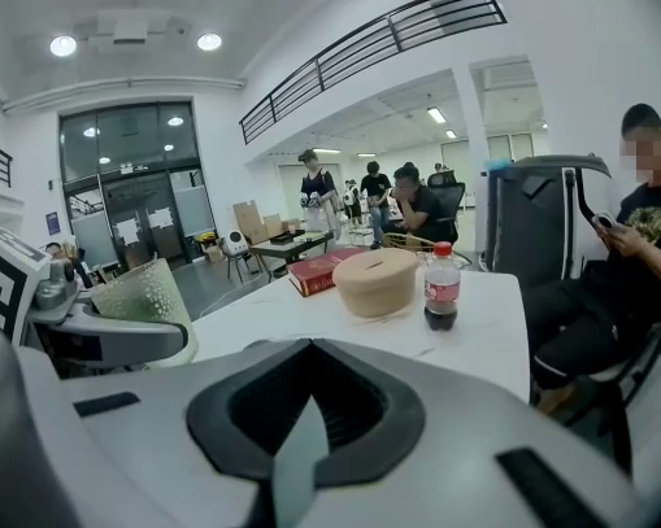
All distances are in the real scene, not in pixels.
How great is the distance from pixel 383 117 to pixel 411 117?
2.069 ft

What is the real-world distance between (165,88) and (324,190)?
17.389ft

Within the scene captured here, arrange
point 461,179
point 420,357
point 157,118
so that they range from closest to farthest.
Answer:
1. point 420,357
2. point 157,118
3. point 461,179

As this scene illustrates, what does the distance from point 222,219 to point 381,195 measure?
3974 mm

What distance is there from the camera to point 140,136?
290.7 centimetres

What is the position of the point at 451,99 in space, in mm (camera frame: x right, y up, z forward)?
(2300, 2936, 2631)

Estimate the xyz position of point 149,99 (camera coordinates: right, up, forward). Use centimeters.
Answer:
(-438.6, 404.6, 269.2)

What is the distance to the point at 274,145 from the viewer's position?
397.2 cm

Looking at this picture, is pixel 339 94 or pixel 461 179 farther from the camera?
pixel 461 179

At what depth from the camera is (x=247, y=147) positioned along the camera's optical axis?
15.053ft

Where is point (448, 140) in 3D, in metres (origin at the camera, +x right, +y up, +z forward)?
(3.617, 3.584, 4.830)

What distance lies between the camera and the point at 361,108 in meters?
2.923

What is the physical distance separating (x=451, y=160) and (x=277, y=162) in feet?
17.693

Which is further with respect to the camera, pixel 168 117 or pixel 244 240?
pixel 168 117

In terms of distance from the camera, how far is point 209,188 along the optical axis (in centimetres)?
424.8

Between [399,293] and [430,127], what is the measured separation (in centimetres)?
571.0

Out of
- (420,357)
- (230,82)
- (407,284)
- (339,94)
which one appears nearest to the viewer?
(420,357)

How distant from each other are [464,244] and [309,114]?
356.1cm

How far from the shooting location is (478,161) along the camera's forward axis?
1.882 meters

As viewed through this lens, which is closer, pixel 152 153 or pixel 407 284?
pixel 407 284

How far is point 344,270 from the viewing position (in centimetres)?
44.2

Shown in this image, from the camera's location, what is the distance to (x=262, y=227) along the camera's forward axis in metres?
5.330

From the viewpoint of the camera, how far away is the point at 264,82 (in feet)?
11.588
